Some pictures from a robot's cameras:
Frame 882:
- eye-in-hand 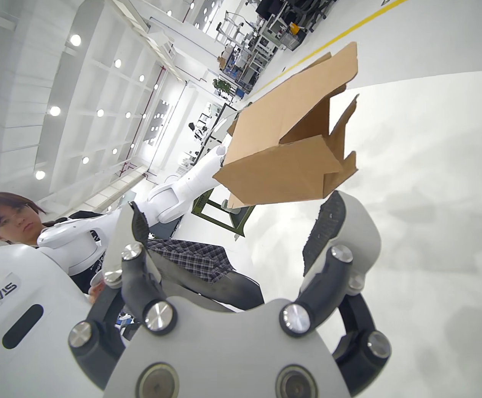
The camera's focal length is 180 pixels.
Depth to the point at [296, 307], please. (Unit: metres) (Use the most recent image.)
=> 0.06 metres
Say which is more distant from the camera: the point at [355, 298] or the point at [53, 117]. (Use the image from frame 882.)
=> the point at [53, 117]
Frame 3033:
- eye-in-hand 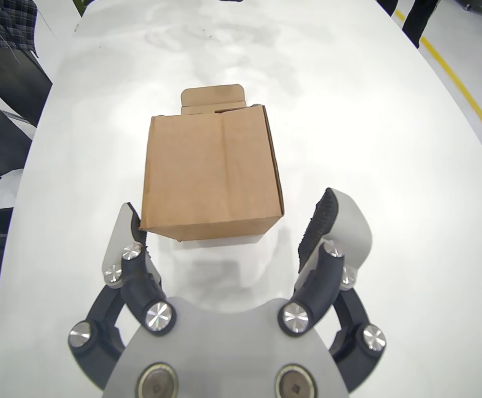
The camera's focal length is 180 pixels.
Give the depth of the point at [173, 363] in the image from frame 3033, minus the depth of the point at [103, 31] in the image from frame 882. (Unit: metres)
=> -3.45 metres
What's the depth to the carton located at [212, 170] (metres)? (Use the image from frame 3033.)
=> 0.10 metres
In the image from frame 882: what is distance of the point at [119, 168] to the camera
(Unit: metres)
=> 6.31 metres
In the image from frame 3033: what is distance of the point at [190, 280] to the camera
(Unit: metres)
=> 0.17 metres
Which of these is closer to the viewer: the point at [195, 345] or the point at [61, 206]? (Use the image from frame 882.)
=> the point at [195, 345]
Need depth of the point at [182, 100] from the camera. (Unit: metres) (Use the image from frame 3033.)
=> 0.21 metres
